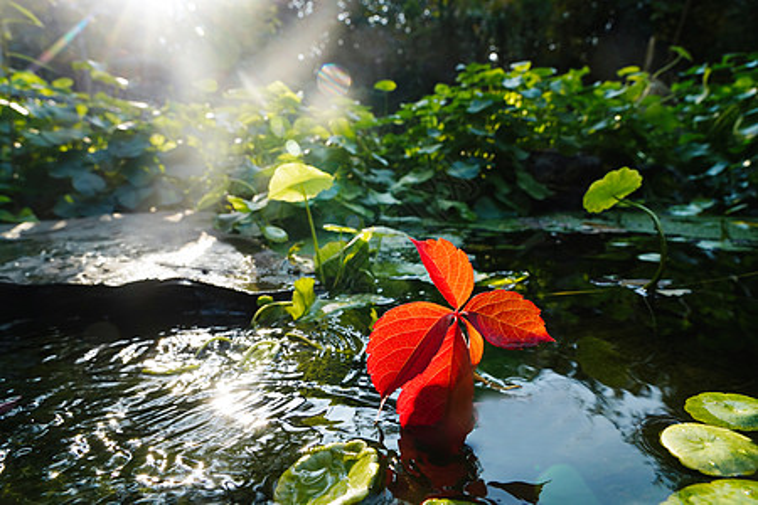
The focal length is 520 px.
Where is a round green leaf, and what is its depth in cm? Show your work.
Location: (297, 182)
Opposite edges: (268, 187), (332, 177)
Size in the image = sqrt((332 - 268)^2 + (187 - 177)^2) = 65 px
Physical size ≈ 5.6 cm
Distance from the camera = focal length * physical size / size in the image = 520 * 5.6 / 65 = 44.8 cm
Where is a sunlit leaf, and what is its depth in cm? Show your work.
Location: (442, 389)
Opposite edges: (430, 425), (459, 327)
Size in the image = sqrt((459 - 430)^2 + (425 - 327)^2) = 102 px
Physical size ≈ 5.9 cm
Distance from the camera = focal length * physical size / size in the image = 520 * 5.9 / 102 = 30.1 cm
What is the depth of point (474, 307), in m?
0.294
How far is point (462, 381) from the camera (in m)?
0.294
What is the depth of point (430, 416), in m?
0.299
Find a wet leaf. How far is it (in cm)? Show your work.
Location: (447, 270)
Opposite edges: (428, 241), (467, 298)
Size in the image = sqrt((467 - 428)^2 + (298 - 241)^2) = 69 px
Physical size ≈ 3.8 cm
Distance from the camera = focal length * physical size / size in the image = 520 * 3.8 / 69 = 28.6 cm
